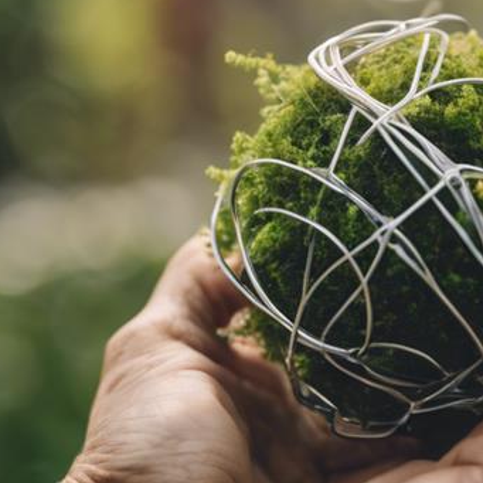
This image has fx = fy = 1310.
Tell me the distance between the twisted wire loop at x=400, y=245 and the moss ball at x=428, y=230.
0.8cm
